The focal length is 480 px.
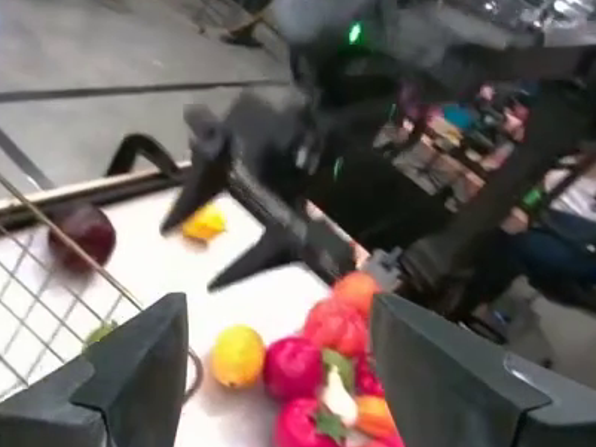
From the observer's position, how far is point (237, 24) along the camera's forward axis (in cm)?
479.8

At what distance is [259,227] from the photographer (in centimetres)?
75.3

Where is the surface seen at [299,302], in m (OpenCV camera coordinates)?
(-0.001, 0.110, 0.675)

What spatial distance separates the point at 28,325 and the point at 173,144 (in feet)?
7.62

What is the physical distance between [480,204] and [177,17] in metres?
4.33

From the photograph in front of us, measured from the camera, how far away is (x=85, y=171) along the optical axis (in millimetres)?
1996

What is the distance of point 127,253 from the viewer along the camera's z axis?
542mm

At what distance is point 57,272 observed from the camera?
46.2 cm

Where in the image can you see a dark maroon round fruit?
(85, 238)

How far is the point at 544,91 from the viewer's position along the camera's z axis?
47.5 centimetres

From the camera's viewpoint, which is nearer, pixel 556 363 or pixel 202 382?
pixel 202 382

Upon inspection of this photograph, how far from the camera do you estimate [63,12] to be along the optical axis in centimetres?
303.1

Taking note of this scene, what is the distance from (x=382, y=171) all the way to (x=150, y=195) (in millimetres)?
1453

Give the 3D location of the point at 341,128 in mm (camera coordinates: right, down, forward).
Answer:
(29, -67, 349)

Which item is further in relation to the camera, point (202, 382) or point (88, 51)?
point (88, 51)

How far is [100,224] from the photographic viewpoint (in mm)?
462

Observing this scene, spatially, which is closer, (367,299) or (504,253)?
(367,299)

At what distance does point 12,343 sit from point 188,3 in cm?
498.9
